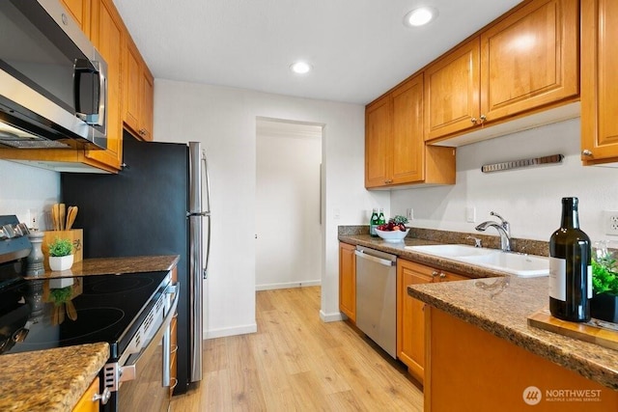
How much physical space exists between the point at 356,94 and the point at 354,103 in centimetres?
28

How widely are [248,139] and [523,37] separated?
7.04 feet

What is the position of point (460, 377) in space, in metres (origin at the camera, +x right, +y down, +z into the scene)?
(0.48, 0.55, 0.90)

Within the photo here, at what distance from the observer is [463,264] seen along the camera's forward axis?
1513 mm

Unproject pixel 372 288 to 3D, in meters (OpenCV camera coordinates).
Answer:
(0.54, 0.70, 2.39)

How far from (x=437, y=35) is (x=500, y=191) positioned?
1.15m

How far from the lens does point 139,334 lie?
89 cm

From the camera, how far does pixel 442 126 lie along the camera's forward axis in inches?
82.3

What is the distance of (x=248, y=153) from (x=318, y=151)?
6.04 ft

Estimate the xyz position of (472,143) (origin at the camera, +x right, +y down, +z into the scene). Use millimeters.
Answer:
(1303, -500, 2238)

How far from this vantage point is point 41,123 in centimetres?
93

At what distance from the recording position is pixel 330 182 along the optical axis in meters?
3.03

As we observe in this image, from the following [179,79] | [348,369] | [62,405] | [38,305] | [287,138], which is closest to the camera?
[62,405]

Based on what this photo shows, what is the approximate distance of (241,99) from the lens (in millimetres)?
2717

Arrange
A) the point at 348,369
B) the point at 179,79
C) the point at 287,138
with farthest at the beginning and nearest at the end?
the point at 287,138
the point at 179,79
the point at 348,369

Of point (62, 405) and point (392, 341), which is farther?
point (392, 341)

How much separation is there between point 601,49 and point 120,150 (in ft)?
8.04

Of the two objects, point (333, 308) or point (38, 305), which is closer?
point (38, 305)

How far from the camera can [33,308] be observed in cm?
95

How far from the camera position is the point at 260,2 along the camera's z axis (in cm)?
155

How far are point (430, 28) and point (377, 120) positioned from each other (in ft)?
3.91

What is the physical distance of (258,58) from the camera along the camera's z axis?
84.7 inches

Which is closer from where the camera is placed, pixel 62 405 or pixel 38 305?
pixel 62 405
